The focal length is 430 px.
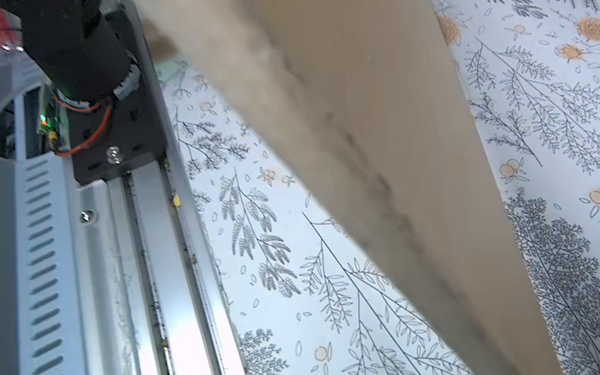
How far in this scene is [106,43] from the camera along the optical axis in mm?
374

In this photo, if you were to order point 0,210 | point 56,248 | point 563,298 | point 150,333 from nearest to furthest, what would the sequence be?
point 563,298, point 150,333, point 56,248, point 0,210

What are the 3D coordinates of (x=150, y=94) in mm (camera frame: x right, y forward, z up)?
(-129, 395, 78)

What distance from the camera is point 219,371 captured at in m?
0.272

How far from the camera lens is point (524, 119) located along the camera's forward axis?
31.8 cm

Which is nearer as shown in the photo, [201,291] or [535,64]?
[201,291]

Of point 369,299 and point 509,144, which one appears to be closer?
point 369,299

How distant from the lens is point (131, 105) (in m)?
0.390

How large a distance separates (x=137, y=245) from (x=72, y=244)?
0.159 feet

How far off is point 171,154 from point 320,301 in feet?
0.575

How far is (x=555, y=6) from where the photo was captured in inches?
14.85

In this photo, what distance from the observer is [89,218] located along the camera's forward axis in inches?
13.52

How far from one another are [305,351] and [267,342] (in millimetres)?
25

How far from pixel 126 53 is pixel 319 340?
29.1 centimetres

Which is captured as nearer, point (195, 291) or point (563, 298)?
point (563, 298)

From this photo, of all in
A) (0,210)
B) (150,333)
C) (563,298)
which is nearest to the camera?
(563,298)

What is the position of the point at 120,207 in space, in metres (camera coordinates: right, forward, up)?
(-0.135, 0.348, -0.013)

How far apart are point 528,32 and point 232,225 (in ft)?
1.000

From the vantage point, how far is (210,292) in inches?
11.76

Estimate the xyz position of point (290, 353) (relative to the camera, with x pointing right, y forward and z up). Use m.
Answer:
(-0.004, 0.266, -0.093)

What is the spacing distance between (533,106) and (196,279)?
28.4 cm

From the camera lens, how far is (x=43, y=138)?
39.9 centimetres

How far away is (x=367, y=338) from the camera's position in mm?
260
